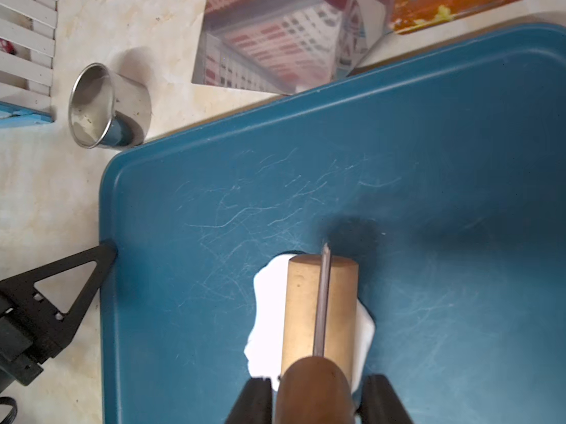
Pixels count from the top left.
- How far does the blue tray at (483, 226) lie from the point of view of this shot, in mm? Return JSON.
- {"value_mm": 156}
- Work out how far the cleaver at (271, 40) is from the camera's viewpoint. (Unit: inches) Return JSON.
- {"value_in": 9.0}
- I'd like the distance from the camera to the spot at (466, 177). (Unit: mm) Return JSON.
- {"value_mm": 161}
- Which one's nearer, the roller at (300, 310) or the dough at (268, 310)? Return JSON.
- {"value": "roller"}
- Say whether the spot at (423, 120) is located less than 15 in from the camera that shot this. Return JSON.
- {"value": true}
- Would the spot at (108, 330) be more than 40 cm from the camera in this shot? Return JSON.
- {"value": false}
